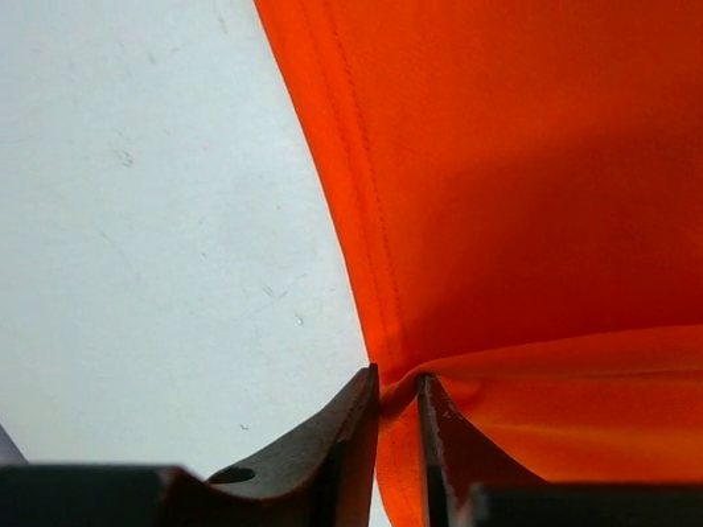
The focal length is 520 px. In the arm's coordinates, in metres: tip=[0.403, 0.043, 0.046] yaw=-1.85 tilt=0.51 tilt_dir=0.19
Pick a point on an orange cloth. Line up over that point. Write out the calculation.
Orange cloth: pixel (586, 194)
Where the gripper would land: (418, 346)
Gap right in the image ≈ 0.046 m
Gap up in the image ≈ 0.052 m
Image right, in the arm's axes = (cos(yaw), sin(yaw)) = (cos(-1.85), sin(-1.85)) = (-0.276, -0.961)
Image up, in the arm's axes = (-sin(yaw), cos(yaw)) = (0.961, -0.276)
Move = gap right × image right + gap up × image up = 0.046 × (-0.276, -0.961) + 0.052 × (0.961, -0.276) = (0.037, -0.059) m
New position = tip + move = (0.403, 0.043) + (0.037, -0.059) = (0.440, -0.016) m
Length of the move = √(0.037² + (-0.059)²) = 0.070 m
Lined up before the move (within 0.02 m)? 0.070 ≥ 0.02, so no
